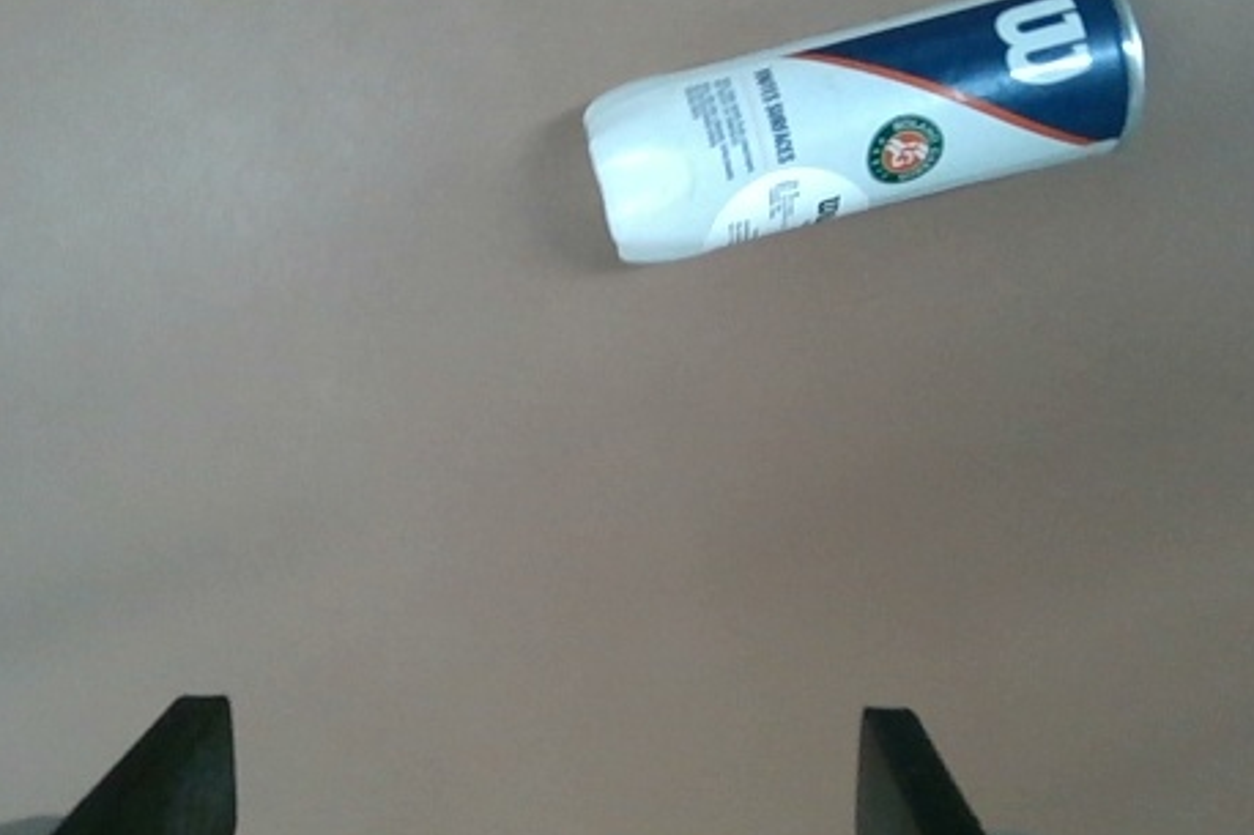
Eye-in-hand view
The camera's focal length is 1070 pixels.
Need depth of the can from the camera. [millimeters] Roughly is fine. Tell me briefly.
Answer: Roughly 401mm.
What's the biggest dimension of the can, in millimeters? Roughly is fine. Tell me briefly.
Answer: About 211mm, I think.
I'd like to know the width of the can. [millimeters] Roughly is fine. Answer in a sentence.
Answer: I'd put it at 68mm.
